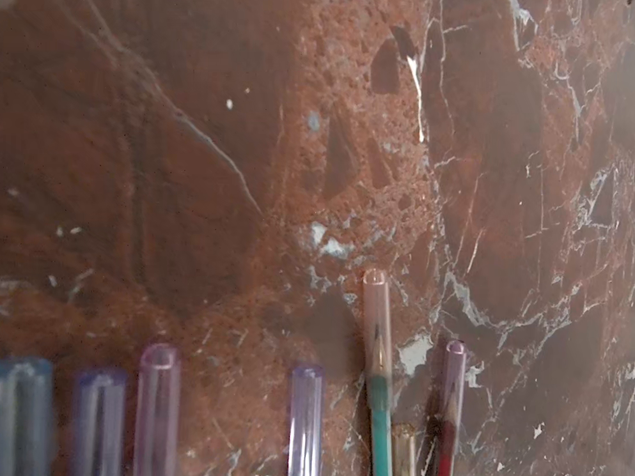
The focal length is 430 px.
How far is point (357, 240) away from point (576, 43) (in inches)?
7.64

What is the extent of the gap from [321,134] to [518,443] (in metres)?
0.221

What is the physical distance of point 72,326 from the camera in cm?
9.0

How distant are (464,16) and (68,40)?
143 mm

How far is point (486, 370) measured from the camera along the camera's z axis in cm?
21.1

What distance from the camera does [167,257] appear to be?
0.103 m

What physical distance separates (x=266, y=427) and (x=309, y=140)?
8.0cm

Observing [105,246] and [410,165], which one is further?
[410,165]

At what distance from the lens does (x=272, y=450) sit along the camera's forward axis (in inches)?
4.94

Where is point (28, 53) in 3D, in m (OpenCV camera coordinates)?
(-0.053, -0.031, 0.085)

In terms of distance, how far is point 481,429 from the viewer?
0.701 ft

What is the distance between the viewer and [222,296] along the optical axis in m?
0.113

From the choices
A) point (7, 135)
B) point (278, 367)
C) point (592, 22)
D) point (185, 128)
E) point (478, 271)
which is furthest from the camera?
point (592, 22)

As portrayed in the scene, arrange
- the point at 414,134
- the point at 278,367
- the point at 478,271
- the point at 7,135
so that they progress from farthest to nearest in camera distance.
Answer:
the point at 478,271 > the point at 414,134 > the point at 278,367 > the point at 7,135

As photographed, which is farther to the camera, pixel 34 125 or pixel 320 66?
pixel 320 66

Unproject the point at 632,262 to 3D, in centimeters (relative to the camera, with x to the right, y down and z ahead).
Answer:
(27.5, 2.1, 36.8)

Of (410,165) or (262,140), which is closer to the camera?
(262,140)

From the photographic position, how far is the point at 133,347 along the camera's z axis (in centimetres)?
9.8

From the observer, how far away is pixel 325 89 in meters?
0.132

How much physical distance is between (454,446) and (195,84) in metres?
0.163

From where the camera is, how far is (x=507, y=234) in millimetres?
214

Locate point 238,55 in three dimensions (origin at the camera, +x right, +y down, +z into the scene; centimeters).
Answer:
(-1.9, -4.2, 11.3)

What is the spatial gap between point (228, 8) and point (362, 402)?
12.1 centimetres
